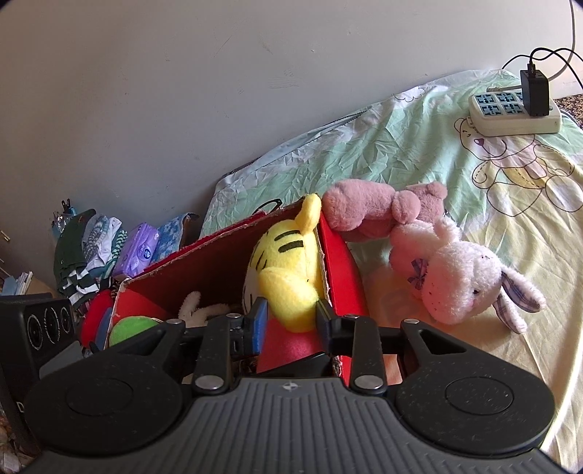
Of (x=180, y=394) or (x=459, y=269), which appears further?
(x=459, y=269)

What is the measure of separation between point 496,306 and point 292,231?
200mm

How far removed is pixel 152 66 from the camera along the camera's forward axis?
45.6 centimetres

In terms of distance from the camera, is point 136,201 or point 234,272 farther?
point 136,201

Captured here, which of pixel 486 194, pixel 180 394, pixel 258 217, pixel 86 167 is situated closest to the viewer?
pixel 180 394

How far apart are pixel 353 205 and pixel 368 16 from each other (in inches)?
17.52

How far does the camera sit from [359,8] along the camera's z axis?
374mm

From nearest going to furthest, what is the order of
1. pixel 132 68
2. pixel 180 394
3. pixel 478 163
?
pixel 180 394, pixel 478 163, pixel 132 68

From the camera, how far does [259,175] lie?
0.570 metres

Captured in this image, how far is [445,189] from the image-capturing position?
265 millimetres

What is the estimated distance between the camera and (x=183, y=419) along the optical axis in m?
0.045

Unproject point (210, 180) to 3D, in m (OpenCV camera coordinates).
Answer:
(-0.220, -0.152, 0.702)

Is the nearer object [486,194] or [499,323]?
[499,323]

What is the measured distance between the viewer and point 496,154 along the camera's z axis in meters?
0.302

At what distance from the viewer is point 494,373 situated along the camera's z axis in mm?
50

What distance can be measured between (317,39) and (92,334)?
0.832 metres

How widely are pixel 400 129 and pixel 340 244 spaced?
0.307 meters

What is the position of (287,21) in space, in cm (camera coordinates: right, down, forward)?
(-0.9, -41.4, 40.4)

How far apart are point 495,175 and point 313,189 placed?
0.948ft

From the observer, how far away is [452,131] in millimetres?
365

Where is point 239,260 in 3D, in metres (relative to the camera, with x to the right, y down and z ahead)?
(-0.057, 0.026, 0.294)

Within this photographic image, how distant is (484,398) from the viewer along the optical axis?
0.043 m

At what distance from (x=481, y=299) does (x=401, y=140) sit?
32.1 centimetres
